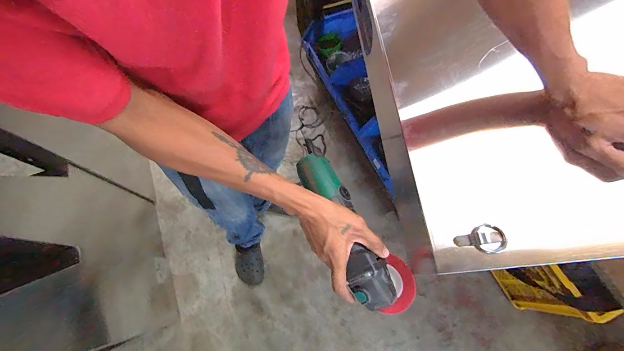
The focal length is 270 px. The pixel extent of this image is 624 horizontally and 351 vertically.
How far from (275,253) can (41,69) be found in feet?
3.322

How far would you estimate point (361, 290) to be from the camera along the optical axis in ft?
1.282

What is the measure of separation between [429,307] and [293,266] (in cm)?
55.8

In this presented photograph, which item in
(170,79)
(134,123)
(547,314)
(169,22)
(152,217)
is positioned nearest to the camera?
(169,22)

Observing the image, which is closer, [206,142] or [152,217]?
[206,142]

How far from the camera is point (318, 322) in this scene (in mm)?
1029

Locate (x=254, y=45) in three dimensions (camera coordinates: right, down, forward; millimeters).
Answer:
(-68, -154, 316)

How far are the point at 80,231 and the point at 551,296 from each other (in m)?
1.630

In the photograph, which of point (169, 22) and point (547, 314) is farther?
point (547, 314)

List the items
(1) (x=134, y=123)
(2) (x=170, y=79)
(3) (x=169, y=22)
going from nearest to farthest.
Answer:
(3) (x=169, y=22)
(1) (x=134, y=123)
(2) (x=170, y=79)

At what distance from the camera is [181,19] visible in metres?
0.245

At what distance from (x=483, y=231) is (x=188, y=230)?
114.8 centimetres

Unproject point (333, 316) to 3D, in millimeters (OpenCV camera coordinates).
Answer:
(85, 546, 1033)

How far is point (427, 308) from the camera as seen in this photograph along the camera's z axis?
104.0cm

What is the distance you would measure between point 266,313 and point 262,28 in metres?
1.042

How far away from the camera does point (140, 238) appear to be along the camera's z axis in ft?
3.656

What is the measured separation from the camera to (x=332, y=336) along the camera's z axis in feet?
3.294

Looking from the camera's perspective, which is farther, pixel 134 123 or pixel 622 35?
pixel 622 35

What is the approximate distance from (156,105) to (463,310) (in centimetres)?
121.3

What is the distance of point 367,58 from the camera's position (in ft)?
1.814

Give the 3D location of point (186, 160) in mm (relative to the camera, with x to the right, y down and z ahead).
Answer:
(-149, -18, 315)

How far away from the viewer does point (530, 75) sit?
0.335 m

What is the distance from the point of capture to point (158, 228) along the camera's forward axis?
1.164m
